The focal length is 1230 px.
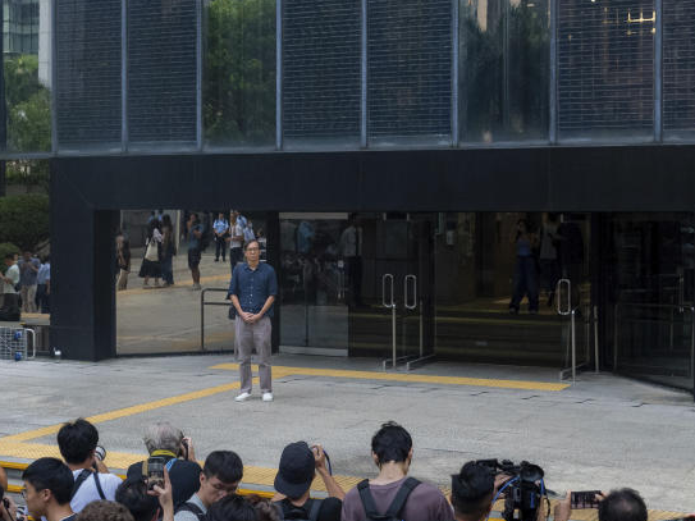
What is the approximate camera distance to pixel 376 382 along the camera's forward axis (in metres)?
15.4

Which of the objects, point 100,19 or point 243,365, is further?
point 100,19

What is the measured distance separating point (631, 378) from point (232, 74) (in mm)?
6533

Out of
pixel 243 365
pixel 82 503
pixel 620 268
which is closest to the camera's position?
pixel 82 503

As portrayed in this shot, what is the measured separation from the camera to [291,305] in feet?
59.7

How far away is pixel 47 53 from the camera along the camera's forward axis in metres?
17.4

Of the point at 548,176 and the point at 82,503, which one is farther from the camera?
the point at 548,176

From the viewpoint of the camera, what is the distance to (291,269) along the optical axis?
59.2 ft

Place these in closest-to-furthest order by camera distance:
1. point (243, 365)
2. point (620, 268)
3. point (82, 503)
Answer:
point (82, 503)
point (243, 365)
point (620, 268)

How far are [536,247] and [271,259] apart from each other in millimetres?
3835

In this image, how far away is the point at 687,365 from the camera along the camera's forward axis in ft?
48.8

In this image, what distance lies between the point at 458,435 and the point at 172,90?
7.23 metres

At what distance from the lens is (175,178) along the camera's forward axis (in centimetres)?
1658

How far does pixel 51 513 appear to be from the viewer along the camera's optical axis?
18.2 feet

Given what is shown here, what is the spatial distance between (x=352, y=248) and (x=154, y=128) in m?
3.31

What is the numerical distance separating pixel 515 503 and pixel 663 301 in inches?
401

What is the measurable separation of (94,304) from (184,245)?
64.2 inches

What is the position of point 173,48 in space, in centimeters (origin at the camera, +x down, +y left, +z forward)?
(-290, 237, 1667)

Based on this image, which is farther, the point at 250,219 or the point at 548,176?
the point at 250,219

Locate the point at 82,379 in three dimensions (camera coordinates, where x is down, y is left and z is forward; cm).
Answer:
(153, 339, 1549)

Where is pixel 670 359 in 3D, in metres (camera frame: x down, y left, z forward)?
(1.20, -3.90, 15.20)

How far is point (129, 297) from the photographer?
1755 cm

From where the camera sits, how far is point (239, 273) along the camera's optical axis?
13.7 m
